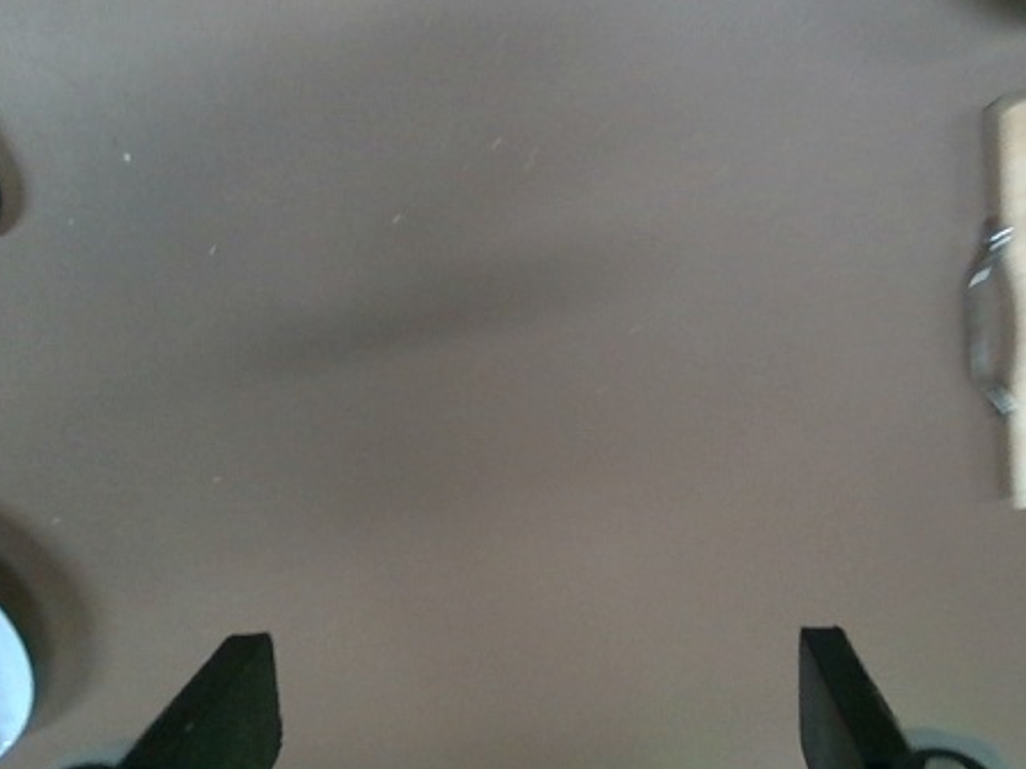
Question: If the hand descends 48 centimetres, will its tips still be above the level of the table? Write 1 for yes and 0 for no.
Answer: 0

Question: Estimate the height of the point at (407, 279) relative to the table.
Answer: about 0.0 centimetres

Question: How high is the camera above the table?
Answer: about 43.5 centimetres

